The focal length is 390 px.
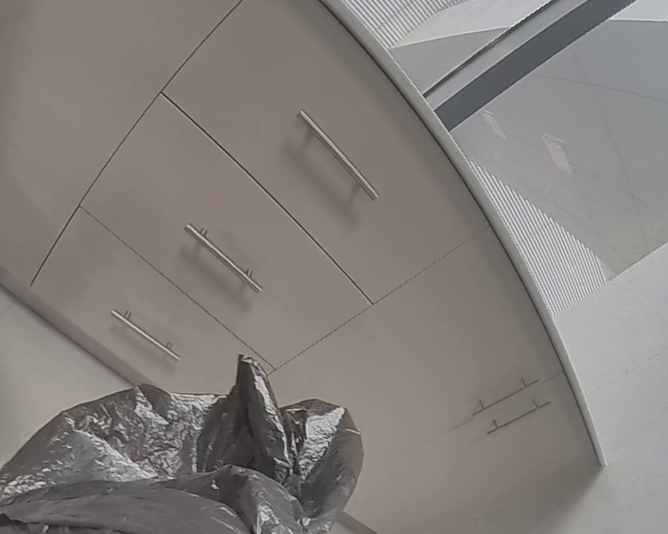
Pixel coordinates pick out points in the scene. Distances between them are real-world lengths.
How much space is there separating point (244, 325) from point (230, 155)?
0.285m

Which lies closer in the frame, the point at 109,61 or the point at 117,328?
the point at 109,61

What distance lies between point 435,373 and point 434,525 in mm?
634

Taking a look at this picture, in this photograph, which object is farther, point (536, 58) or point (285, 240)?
point (536, 58)

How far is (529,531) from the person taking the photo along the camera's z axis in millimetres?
854

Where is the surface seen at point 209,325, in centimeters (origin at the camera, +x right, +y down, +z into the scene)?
(-21.6, 9.8, 66.1)

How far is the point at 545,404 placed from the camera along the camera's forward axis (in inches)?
30.76

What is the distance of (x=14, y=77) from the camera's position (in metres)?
0.447

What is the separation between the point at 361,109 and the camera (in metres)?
0.521

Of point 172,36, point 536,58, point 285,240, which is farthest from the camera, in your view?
point 536,58

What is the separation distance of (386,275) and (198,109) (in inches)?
14.36

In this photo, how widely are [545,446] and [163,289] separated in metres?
0.922

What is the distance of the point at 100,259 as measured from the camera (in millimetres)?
592

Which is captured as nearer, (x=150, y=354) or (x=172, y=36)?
(x=172, y=36)

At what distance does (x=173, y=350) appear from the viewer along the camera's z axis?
683 millimetres

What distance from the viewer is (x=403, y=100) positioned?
1.699 feet

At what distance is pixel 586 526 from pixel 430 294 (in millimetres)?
758

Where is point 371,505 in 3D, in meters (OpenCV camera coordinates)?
(0.125, 0.632, 0.946)

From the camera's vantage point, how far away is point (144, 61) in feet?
1.541

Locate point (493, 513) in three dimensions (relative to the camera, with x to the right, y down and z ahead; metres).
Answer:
(0.484, 0.661, 0.955)

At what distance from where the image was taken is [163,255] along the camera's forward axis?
598 mm

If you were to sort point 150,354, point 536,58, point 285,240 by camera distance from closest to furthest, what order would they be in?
1. point 285,240
2. point 150,354
3. point 536,58

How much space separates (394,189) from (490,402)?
1.605ft
